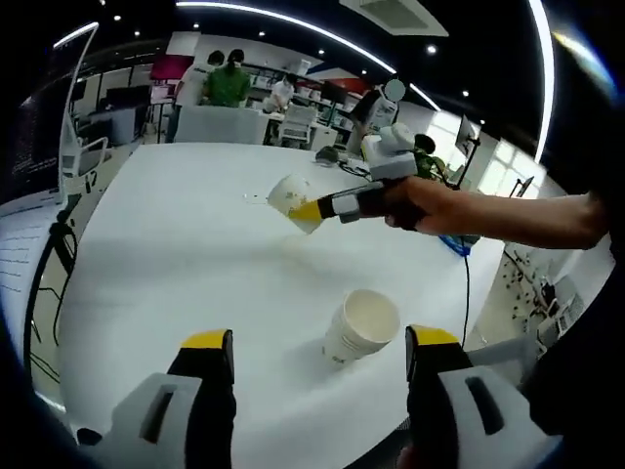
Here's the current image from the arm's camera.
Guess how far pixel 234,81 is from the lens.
1.58 m

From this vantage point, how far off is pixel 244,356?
0.23 m

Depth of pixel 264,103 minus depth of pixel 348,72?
-0.77 m

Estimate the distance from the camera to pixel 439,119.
4.51 m

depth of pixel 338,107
4.63 m

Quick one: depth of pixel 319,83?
4.26 m

